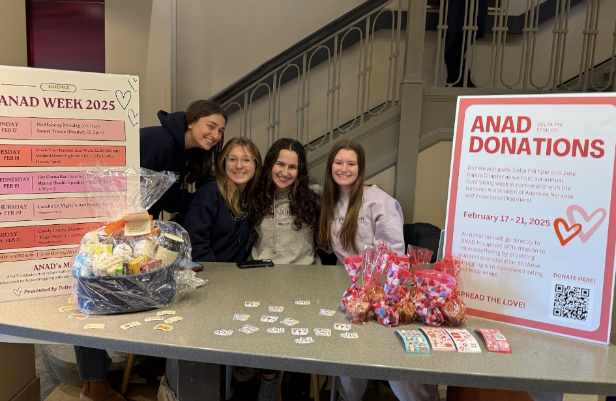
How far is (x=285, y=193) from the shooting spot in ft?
7.52

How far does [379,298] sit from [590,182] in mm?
674

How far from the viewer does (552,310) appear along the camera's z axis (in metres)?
1.23

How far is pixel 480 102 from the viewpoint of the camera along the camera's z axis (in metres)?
1.33

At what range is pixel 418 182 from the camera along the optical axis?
314 centimetres

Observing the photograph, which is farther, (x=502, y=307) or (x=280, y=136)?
(x=280, y=136)

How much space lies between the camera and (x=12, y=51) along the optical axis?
175cm

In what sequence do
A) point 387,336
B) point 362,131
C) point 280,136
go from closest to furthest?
point 387,336
point 362,131
point 280,136

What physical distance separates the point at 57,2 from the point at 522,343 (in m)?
5.41

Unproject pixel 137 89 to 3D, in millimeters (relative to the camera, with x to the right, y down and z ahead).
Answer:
(-592, -384, 1453)

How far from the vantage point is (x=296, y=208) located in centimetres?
222

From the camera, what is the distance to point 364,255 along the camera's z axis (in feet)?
4.45

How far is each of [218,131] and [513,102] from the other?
145cm

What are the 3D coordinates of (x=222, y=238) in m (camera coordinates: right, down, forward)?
(-0.43, 0.19, 2.11)

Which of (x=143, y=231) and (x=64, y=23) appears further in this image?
(x=64, y=23)

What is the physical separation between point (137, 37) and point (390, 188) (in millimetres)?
2742

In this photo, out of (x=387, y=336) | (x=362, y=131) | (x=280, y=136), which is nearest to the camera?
(x=387, y=336)

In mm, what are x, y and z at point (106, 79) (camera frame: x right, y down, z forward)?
(-674, -403, 1399)

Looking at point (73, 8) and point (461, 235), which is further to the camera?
point (73, 8)

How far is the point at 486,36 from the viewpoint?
4.21 metres

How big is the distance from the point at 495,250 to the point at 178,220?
1620 mm

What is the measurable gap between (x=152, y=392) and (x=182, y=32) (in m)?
3.69

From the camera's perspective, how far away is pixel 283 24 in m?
4.65
